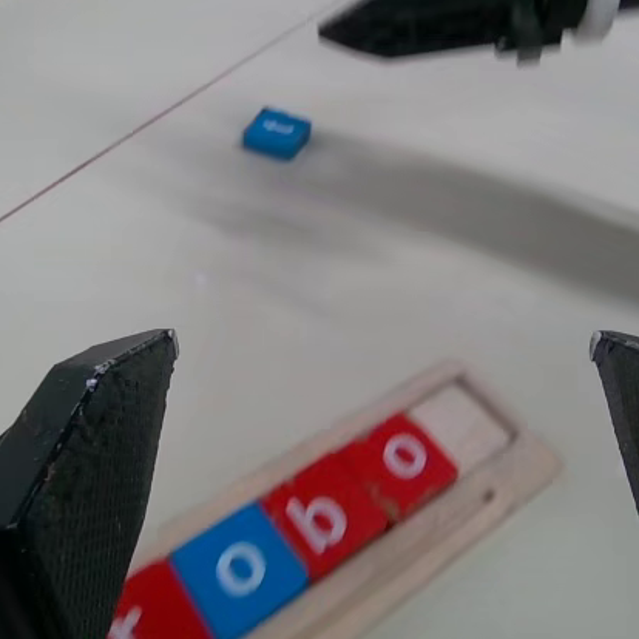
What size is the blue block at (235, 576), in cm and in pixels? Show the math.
Actual span ≈ 3.0 cm
Opposite edges: (195, 601), (286, 545)
Apparent span = √((286 − 195)² + (601 − 545)²) = 107 px
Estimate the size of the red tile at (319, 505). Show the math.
Actual span ≈ 3.1 cm
Opposite edges: (298, 474), (353, 554)
Apparent span = √((353 − 298)² + (554 − 474)²) = 97 px
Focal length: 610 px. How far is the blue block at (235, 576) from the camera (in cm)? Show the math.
Depth = focal length × actual span ÷ apparent span = 610 × 3.0 ÷ 107 = 17.1 cm
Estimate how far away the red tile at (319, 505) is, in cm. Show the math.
Depth = focal length × actual span ÷ apparent span = 610 × 3.1 ÷ 97 = 19.5 cm
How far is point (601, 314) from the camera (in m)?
0.276
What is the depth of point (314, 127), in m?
0.357
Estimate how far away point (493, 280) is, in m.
0.286
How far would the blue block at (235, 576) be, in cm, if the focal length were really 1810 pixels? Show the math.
Depth = focal length × actual span ÷ apparent span = 1810 × 3.0 ÷ 107 = 50.7 cm
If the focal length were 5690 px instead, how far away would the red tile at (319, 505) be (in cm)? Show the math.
Depth = focal length × actual span ÷ apparent span = 5690 × 3.1 ÷ 97 = 181.8 cm
